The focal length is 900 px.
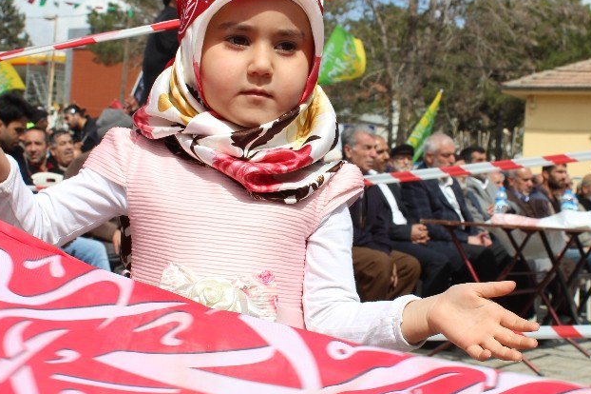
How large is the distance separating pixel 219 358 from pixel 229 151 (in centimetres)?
68

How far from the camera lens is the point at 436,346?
247 inches

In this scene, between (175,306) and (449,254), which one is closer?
(175,306)

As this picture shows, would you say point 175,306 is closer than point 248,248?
Yes

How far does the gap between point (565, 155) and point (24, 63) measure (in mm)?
41474

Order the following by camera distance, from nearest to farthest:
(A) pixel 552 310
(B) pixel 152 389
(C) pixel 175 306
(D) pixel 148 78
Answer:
1. (B) pixel 152 389
2. (C) pixel 175 306
3. (D) pixel 148 78
4. (A) pixel 552 310

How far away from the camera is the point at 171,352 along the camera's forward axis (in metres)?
1.31

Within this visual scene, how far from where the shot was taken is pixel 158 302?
1.47m

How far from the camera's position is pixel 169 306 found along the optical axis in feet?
4.78

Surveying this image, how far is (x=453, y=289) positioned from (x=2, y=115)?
5.21 metres

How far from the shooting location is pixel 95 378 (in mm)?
1193

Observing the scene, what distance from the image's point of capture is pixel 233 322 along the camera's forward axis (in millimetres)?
1407

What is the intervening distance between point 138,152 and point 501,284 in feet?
3.22

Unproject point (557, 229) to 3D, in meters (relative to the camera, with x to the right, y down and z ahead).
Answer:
(1.82, 0.23, 6.20)

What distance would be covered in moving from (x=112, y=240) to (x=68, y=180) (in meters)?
3.23

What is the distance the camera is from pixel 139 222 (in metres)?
1.95

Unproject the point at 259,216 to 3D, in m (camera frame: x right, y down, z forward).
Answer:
(-0.07, 0.04, 1.89)

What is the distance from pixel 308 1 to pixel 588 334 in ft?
5.47

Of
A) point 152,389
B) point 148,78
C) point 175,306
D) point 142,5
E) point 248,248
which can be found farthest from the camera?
point 142,5

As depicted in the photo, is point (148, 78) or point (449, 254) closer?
point (148, 78)

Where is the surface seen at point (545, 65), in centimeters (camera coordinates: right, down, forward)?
(1187, -624, 4233)

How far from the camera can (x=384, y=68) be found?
27.0 metres

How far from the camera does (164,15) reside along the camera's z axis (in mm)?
4362
